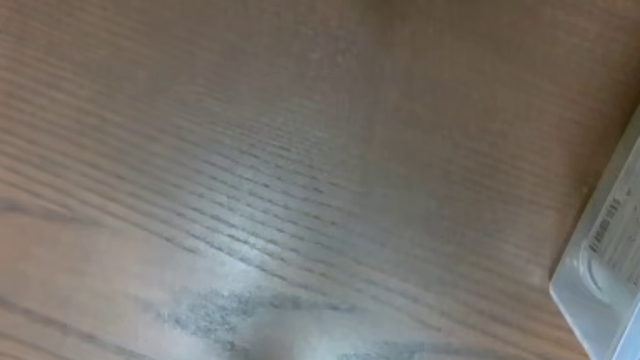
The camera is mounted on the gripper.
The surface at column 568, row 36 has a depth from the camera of 0.254 m.
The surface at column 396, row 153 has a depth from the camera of 0.270 m.
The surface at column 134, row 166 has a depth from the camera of 0.278 m.
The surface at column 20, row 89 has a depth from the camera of 0.272 m.
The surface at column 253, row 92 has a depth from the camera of 0.267 m.
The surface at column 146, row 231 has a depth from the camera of 0.285 m.
